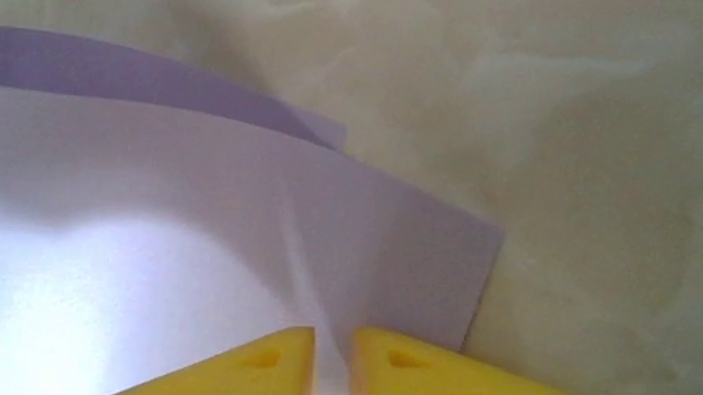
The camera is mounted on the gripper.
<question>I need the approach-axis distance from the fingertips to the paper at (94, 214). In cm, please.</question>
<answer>2.1 cm</answer>
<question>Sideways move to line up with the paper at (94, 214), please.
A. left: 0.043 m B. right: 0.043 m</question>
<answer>A. left: 0.043 m</answer>
